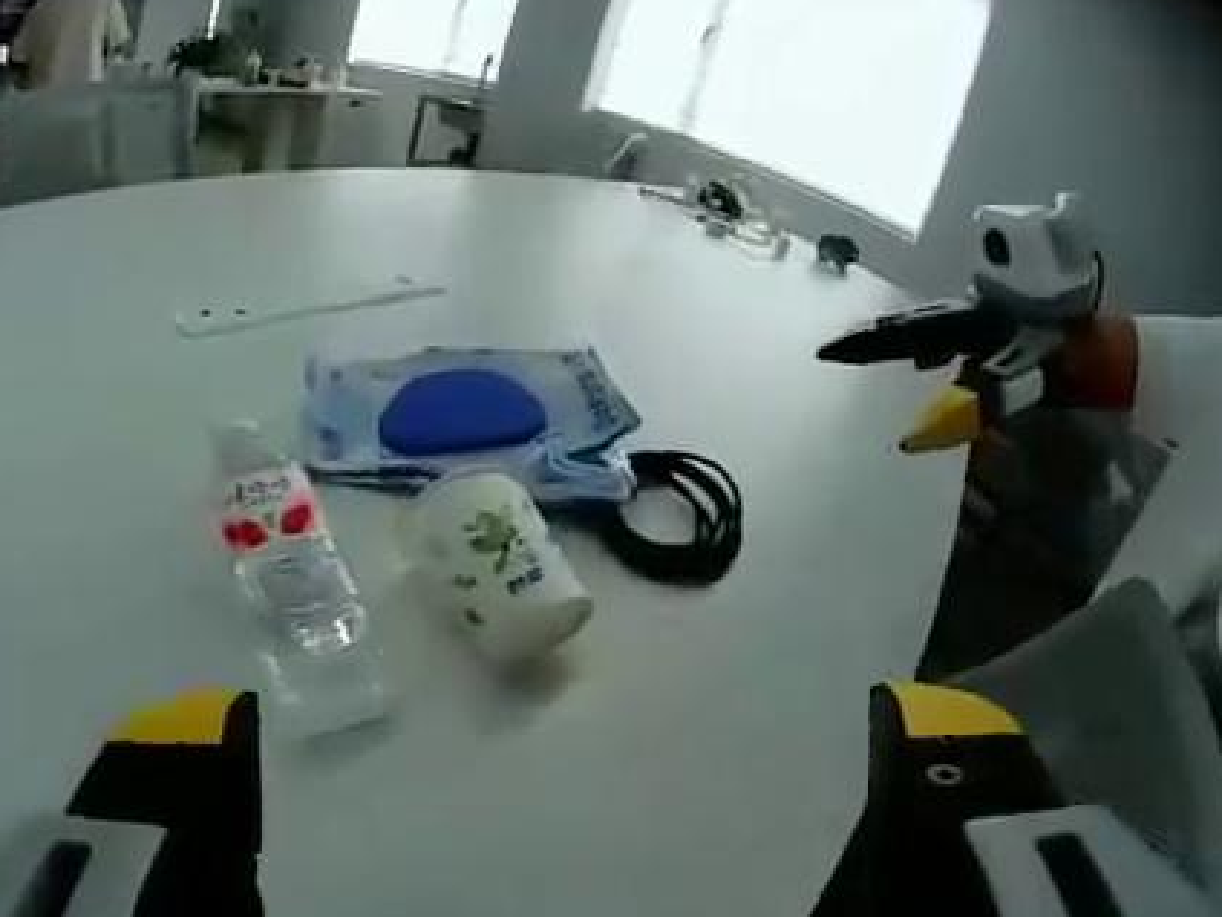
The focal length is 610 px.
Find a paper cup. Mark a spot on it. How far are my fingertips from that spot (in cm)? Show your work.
Where the fingertips would meet: pixel (554, 665), depth ≈ 12.4 cm
Paper cup: pixel (482, 552), depth ≈ 26.5 cm
Forward = object depth − fingertip depth = 26.5 − 12.4 = 14.1 cm
Right of the fingertips ≈ -3.5 cm
Down from the fingertips ≈ 0.3 cm
Straight-line distance = √(forward² + right² + down²) = √(14.1² + (-3.5)² + 0.3²) = 14.5 cm
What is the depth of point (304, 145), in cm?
305.7
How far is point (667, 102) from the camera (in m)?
2.528
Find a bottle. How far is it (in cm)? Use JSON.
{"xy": [298, 581], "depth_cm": 22.5}
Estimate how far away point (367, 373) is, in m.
0.420
